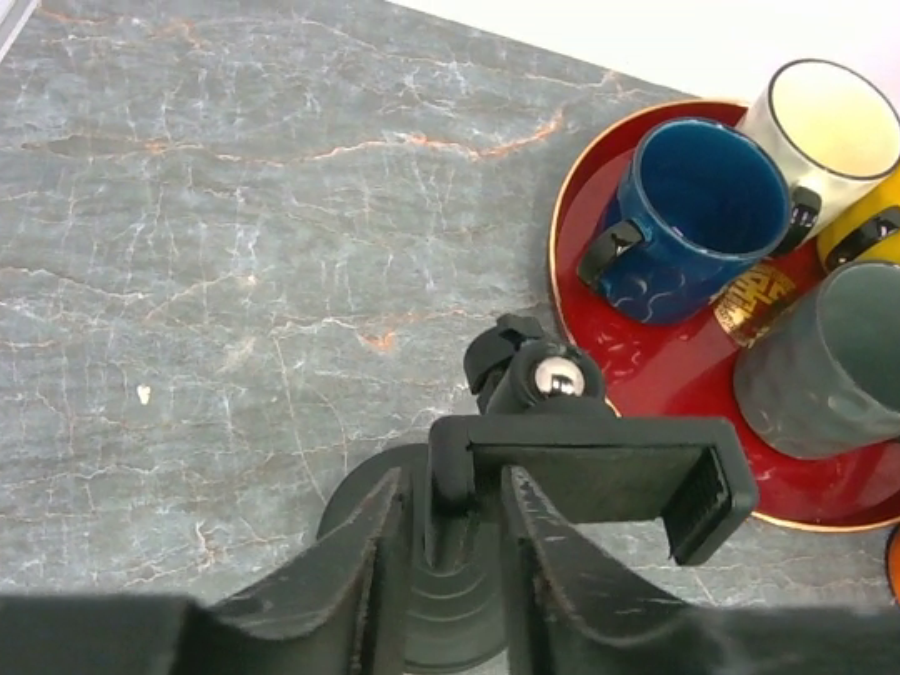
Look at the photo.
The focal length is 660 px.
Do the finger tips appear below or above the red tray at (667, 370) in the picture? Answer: below
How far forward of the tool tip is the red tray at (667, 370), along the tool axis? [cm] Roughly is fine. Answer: 18
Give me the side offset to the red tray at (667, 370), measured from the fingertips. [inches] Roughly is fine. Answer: right 5
